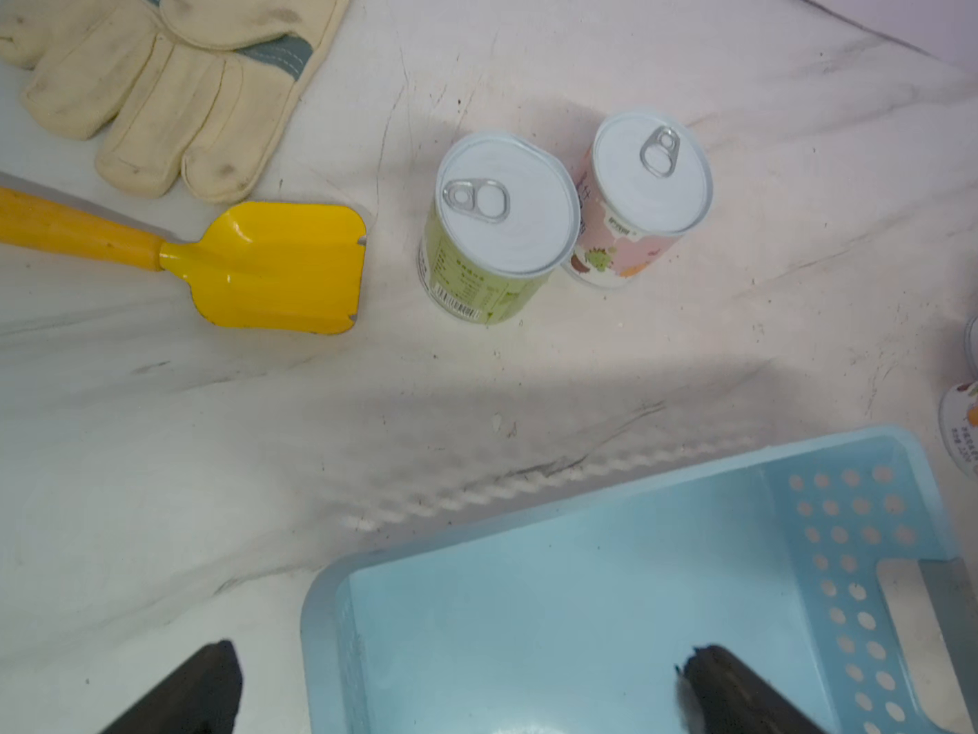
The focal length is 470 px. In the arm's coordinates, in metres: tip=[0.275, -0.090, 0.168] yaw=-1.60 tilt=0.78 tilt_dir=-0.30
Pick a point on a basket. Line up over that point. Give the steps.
Basket: at (495, 645)
Where the gripper would land: (391, 598)
Gap right in the image ~ 0.054 m
Gap up in the image ~ -0.023 m
Image right, in the arm's axes = (cos(yaw), sin(yaw)) = (cos(-1.60), sin(-1.60)) = (-0.029, -1.000)
Image up, in the arm's axes = (-sin(yaw), cos(yaw)) = (1.000, -0.029)
Move = gap right * image right + gap up * image up = 0.054 * (-0.029, -1.000) + (-0.023) * (1.000, -0.029) = (-0.025, -0.053) m
Goal = tip + move = (0.275, -0.090) + (-0.025, -0.053) = (0.250, -0.143) m
Distance to move = sqrt((-0.025)**2 + (-0.053)**2) = 0.059 m
Lined up before moving (within 0.02 m)? 0.059 >= 0.02, so no
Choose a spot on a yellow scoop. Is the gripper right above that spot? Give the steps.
Yellow scoop: at (274, 266)
Where the gripper would land: (391, 598)
Gap right in the image ~ -0.071 m
Gap up in the image ~ 0.158 m
Image right, in the arm's axes = (cos(yaw), sin(yaw)) = (cos(-1.60), sin(-1.60)) = (-0.029, -1.000)
Image up, in the arm's axes = (-sin(yaw), cos(yaw)) = (1.000, -0.029)
Move = gap right * image right + gap up * image up = -0.071 * (-0.029, -1.000) + 0.158 * (1.000, -0.029) = (0.160, 0.066) m
Goal = tip + move = (0.275, -0.090) + (0.160, 0.066) = (0.435, -0.024) m
Distance to move = sqrt(0.160**2 + 0.066**2) = 0.173 m
Lined up (within 0.02 m)? 0.173 >= 0.02, so no
